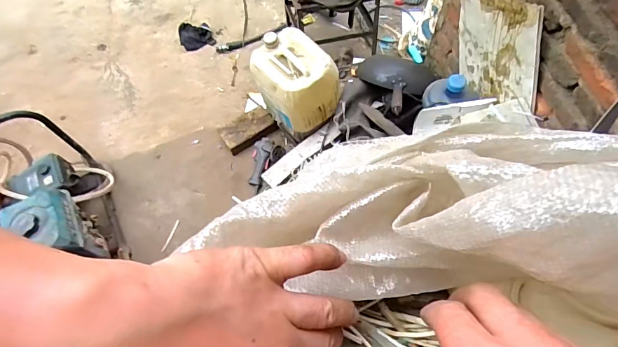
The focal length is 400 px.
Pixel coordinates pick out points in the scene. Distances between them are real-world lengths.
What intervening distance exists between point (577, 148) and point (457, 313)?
0.401 ft

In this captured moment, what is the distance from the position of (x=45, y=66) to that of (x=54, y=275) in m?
2.35

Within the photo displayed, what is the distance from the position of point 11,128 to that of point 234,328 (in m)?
2.40

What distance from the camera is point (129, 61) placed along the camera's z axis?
1990 millimetres

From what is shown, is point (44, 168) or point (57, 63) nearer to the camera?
point (44, 168)

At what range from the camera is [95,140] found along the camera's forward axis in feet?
6.41

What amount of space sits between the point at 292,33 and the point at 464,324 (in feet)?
3.83

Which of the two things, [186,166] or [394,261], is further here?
[186,166]

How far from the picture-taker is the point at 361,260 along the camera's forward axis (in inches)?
10.10

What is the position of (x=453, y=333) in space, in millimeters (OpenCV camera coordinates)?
(74, 82, 204)

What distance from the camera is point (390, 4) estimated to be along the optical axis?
182.3 centimetres

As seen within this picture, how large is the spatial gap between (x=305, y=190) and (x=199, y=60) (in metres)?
1.84

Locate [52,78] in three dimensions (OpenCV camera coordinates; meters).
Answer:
(-1.315, -0.487, 2.057)

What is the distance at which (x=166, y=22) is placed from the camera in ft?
6.54

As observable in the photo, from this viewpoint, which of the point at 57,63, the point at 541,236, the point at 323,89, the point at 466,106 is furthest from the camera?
the point at 57,63

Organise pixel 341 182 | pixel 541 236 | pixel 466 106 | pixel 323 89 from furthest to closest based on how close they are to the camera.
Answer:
pixel 323 89 > pixel 466 106 > pixel 341 182 > pixel 541 236

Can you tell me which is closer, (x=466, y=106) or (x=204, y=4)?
(x=466, y=106)

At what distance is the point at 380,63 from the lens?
4.445 feet

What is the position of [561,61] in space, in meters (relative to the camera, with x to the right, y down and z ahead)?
(0.567, -0.253, 0.900)

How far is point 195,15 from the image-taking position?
6.498 ft

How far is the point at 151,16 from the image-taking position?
2.00 m

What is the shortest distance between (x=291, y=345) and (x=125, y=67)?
6.857 ft

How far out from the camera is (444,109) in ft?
3.88
